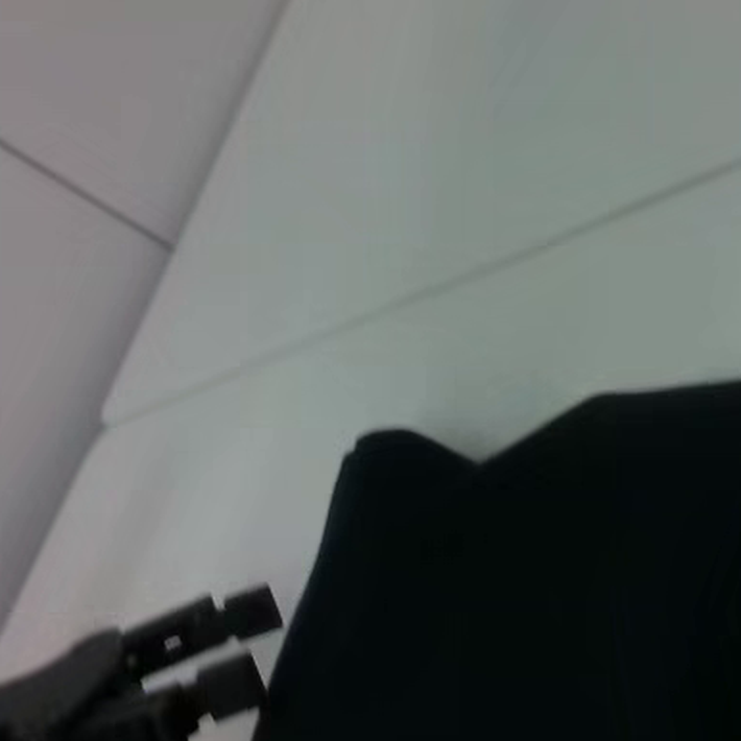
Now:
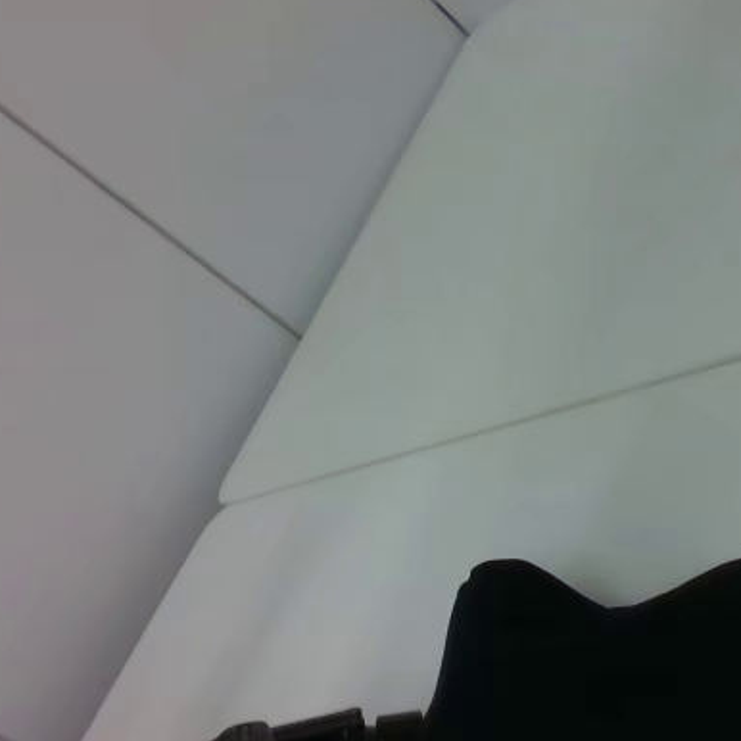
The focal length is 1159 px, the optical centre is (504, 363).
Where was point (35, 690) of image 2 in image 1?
out of view
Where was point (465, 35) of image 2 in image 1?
out of view
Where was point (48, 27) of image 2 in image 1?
out of view
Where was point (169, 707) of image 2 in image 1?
[63, 630]
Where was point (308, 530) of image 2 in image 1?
[190, 441]
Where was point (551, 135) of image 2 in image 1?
[412, 15]
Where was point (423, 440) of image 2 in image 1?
[299, 338]
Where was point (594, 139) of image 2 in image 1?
[454, 15]
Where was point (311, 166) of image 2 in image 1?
[168, 67]
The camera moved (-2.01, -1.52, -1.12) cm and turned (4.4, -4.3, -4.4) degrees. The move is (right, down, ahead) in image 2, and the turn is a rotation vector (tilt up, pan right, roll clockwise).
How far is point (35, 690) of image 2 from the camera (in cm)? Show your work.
Same point in image 1: out of view, so can't triangulate
Depth ~ 84.5 cm
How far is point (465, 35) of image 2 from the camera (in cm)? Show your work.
Same point in image 1: out of view, so can't triangulate
Depth ~ 117.4 cm
